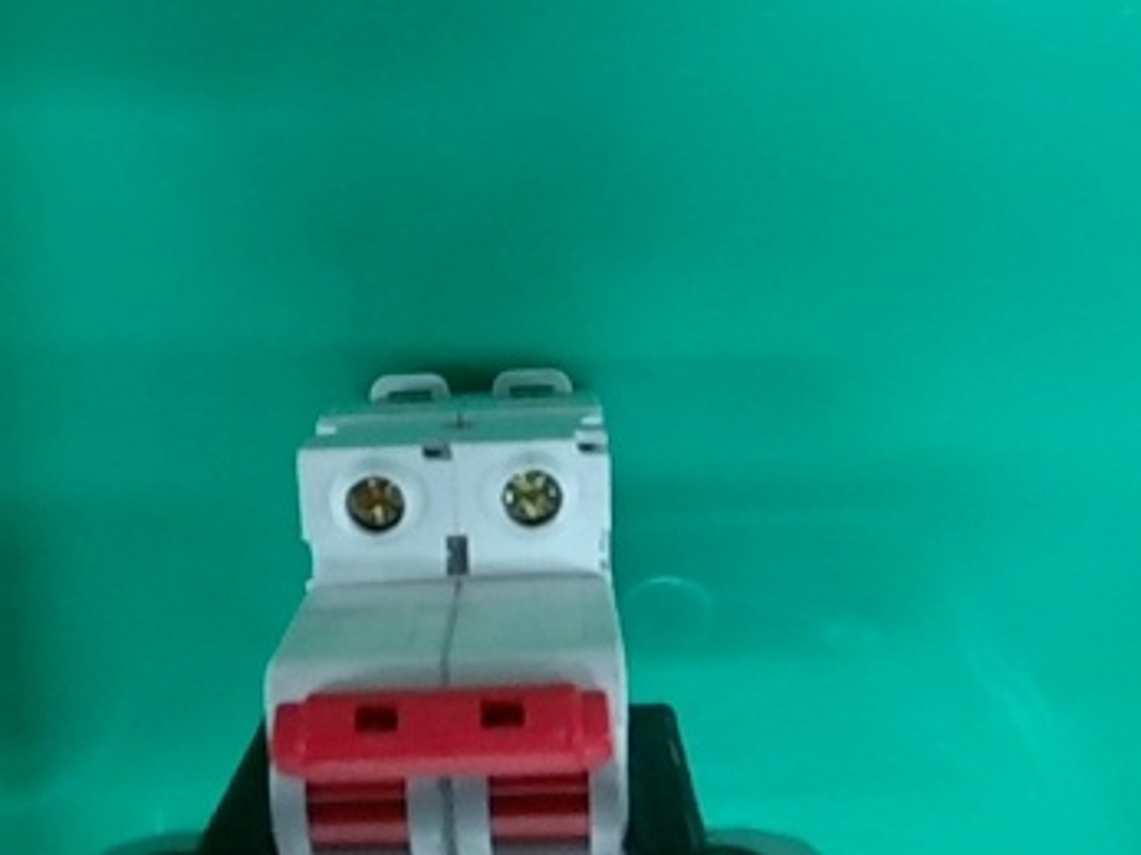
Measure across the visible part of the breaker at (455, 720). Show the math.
Actual size ≈ 3.4 cm
Endpoints: (267, 726), (626, 715)
Size in pixels = sqrt((626 - 267)^2 + (726 - 715)^2) = 359 px
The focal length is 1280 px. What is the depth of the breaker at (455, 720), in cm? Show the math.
Distance from the camera = focal length * actual size / size in pixels = 1280 * 3.4 / 359 = 12.1 cm
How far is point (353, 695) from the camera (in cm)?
12.2
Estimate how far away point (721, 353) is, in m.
0.176
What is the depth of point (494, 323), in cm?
17.5
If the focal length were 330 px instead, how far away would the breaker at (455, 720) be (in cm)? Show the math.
Distance from the camera = focal length * actual size / size in pixels = 330 * 3.4 / 359 = 3.1 cm
